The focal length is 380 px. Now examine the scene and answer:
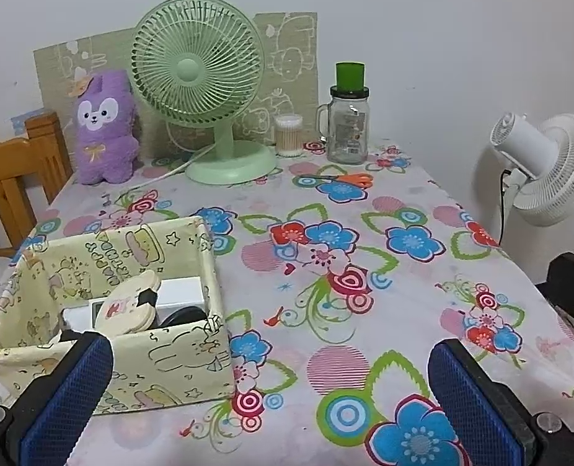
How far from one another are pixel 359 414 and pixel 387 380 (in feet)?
0.14

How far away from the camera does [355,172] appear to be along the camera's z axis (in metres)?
0.67

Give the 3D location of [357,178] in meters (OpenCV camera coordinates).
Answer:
(0.123, -0.093, 0.650)

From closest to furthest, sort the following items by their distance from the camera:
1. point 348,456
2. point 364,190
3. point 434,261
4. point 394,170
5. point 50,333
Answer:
1. point 348,456
2. point 50,333
3. point 434,261
4. point 364,190
5. point 394,170

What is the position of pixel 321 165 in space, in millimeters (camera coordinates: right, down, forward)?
(65, -126, 702)

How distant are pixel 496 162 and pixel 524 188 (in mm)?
170

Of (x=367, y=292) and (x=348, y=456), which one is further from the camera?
(x=367, y=292)

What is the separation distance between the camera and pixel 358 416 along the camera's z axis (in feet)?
0.93

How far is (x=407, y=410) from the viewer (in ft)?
0.93

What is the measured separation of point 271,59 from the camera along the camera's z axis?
71.0 centimetres

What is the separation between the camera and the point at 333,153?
0.70 metres

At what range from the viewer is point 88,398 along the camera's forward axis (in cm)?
8.8

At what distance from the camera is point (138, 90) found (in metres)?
0.55

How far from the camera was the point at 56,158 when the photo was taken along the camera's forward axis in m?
0.69

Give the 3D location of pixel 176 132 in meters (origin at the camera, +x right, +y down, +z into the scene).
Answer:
(-0.230, -0.210, 0.758)

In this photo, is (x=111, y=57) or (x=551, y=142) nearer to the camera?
(x=111, y=57)

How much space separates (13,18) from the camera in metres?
0.54

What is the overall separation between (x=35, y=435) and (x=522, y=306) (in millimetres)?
451

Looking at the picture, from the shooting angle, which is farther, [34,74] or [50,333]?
[34,74]

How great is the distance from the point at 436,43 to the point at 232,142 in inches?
20.03

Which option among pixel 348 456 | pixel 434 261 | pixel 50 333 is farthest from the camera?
pixel 434 261

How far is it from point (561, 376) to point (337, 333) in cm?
24.1

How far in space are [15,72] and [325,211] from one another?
2.320 feet
